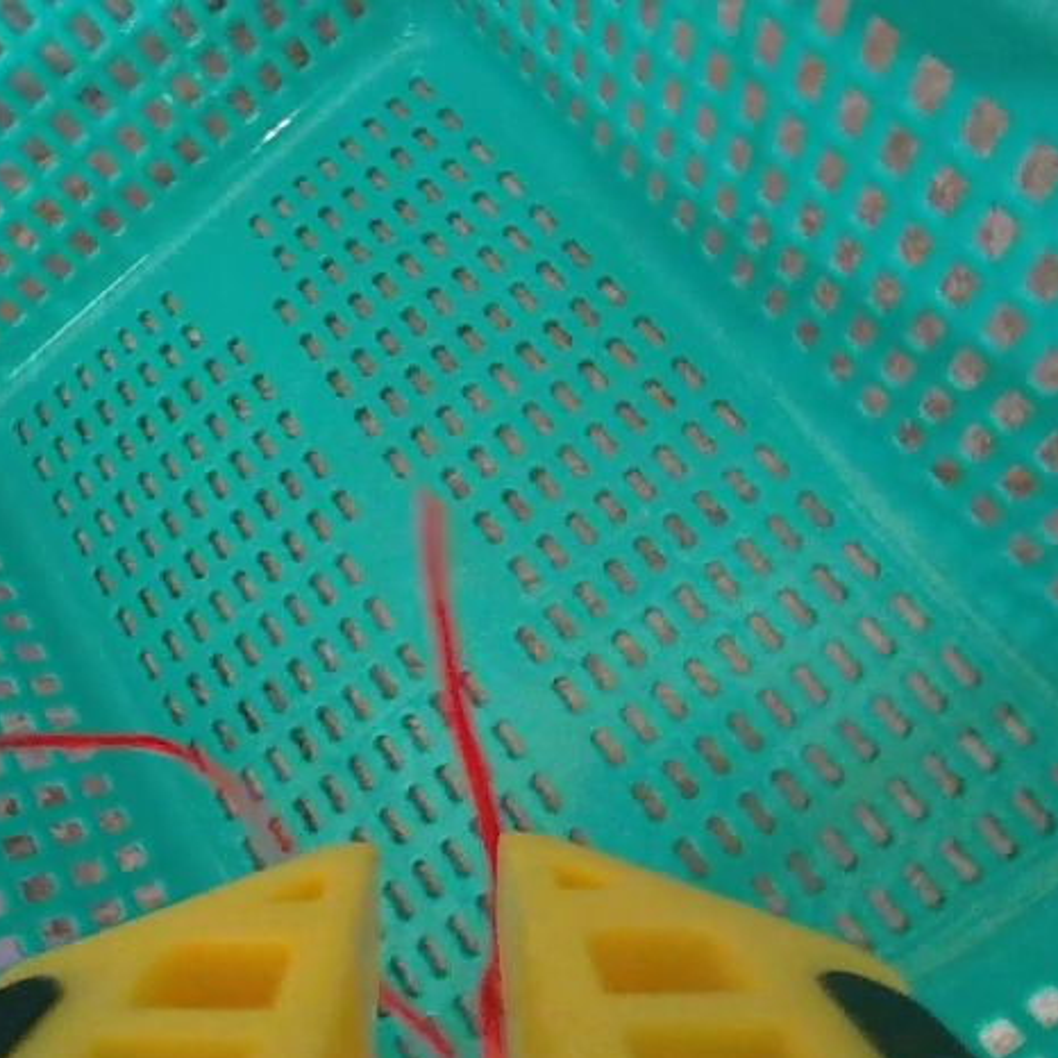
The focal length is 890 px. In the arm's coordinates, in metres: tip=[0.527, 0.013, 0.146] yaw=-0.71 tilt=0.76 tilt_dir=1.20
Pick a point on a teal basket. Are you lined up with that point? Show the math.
Teal basket: at (788, 182)
Spot straight below the gripper: (597, 827)
Error right in the image ~ 0.054 m
Error up in the image ~ 0.123 m
Image right, in the arm's axes = (cos(yaw), sin(yaw)) = (cos(-0.71), sin(-0.71)) = (0.758, -0.652)
Image up, in the arm's axes = (-sin(yaw), cos(yaw)) = (0.652, 0.758)
Move = error right * image right + error up * image up = 0.054 * (0.758, -0.652) + 0.123 * (0.652, 0.758) = (0.121, 0.058) m
Target = tip + move = (0.527, 0.013) + (0.121, 0.058) = (0.648, 0.071) m
Length of the move = sqrt(0.121**2 + 0.058**2) = 0.134 m
Lined up (within 0.02 m)? 0.134 >= 0.02, so no
